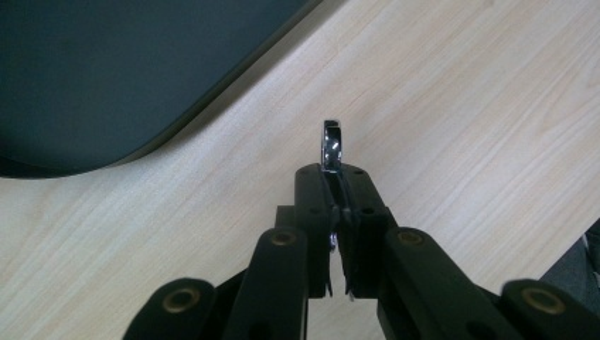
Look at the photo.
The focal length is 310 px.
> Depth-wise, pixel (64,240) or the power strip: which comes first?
No power strip in this image
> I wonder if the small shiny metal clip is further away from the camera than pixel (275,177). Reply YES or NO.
NO
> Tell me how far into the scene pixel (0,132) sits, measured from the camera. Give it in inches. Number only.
5.9
